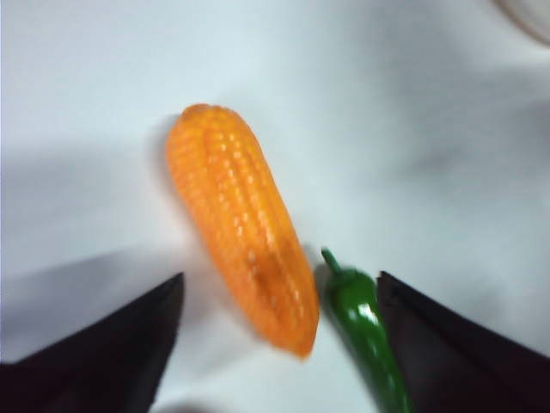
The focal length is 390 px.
The corn — how long is it? Answer in a sentence.
It's about 5.6 in long.
What's the camera's distance to the cucumber? Tell me briefly.
About 8.2 in from the camera.
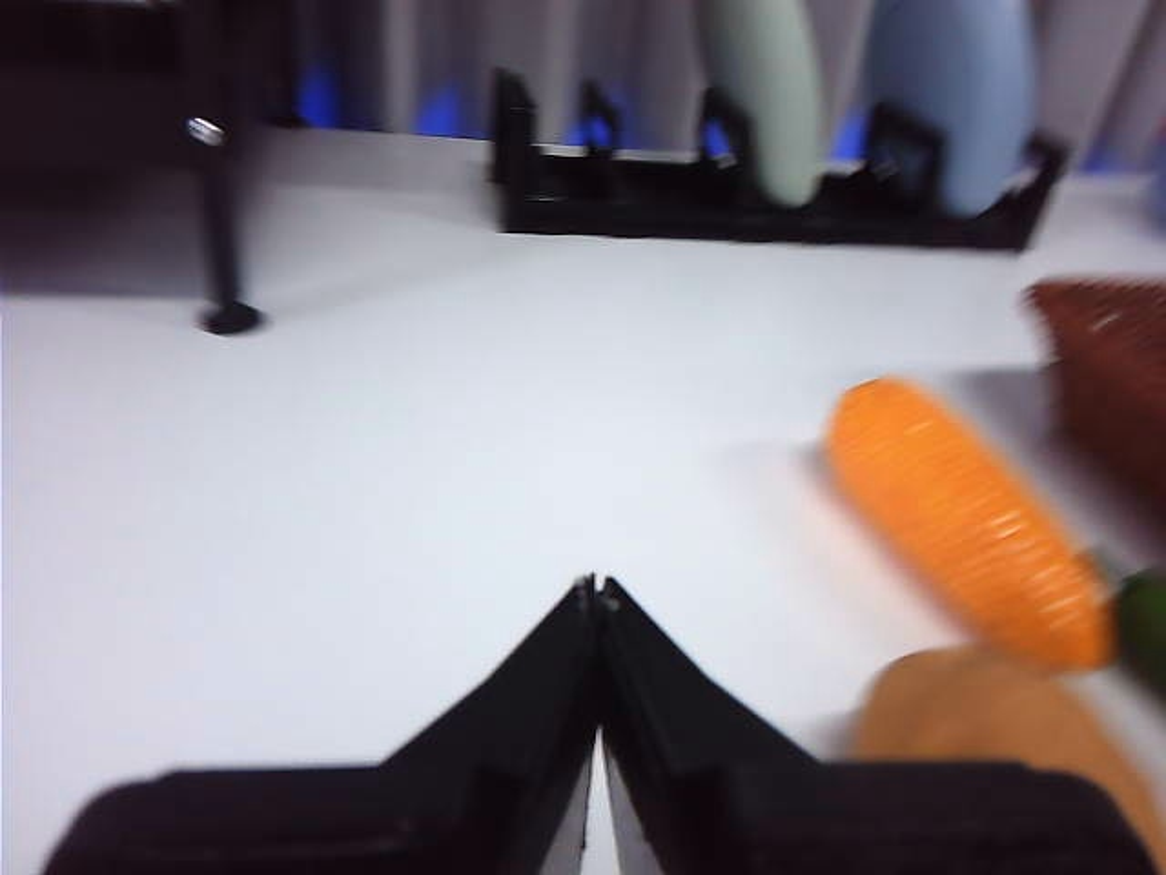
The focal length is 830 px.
What's the camera's distance to the corn? Tell me briefly.
About 11.2 in from the camera.
